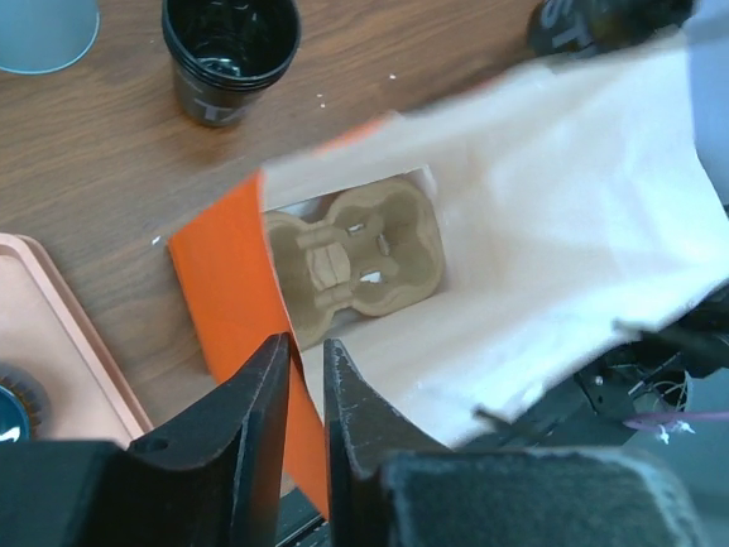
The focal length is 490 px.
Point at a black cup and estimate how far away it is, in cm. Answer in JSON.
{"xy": [230, 17], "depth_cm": 36.8}
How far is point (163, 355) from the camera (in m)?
0.375
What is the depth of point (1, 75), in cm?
36.3
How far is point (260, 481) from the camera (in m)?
0.085
